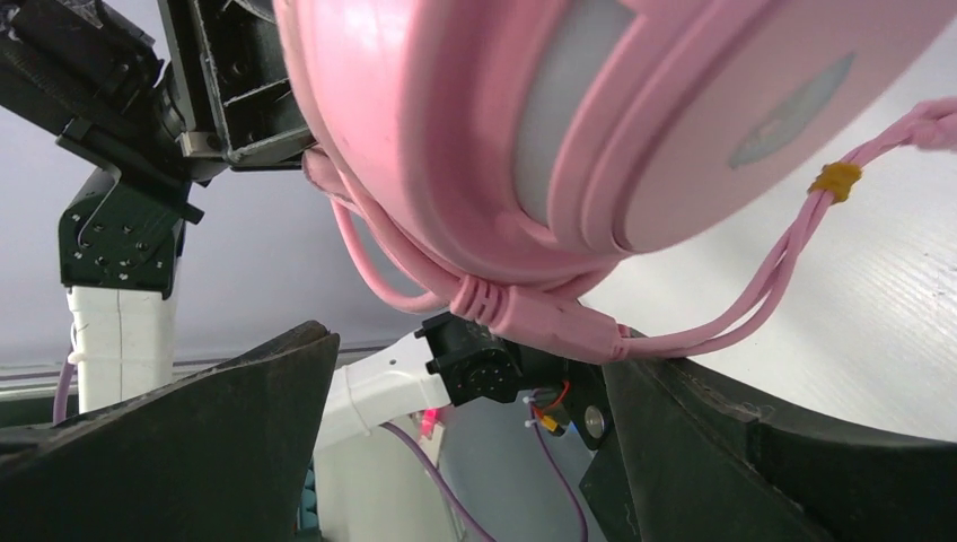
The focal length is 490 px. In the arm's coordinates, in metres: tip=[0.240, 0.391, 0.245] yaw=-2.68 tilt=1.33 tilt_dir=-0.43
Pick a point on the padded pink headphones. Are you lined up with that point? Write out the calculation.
Padded pink headphones: pixel (493, 113)
Where the gripper would land, going straight down: (914, 306)
Gap right in the picture: about 0.077 m (measured in the arm's xy plane; from this camera angle, the point appears left of the landing spot)
Gap up in the picture: about 0.041 m
Picture right, in the arm's axes = (cos(yaw), sin(yaw)) = (cos(-2.68), sin(-2.68)) = (-0.895, -0.445)
Picture up, in the arm's axes = (-sin(yaw), cos(yaw)) = (0.445, -0.895)
Move = gap right * picture right + gap up * picture up = 0.077 * (-0.895, -0.445) + 0.041 * (0.445, -0.895) = (-0.051, -0.071) m
New position = tip + move = (0.240, 0.391) + (-0.051, -0.071) = (0.189, 0.320) m
Length of the move = sqrt((-0.051)^2 + (-0.071)^2) = 0.087 m
Lined up (within 0.02 m)? 0.087 >= 0.02, so no
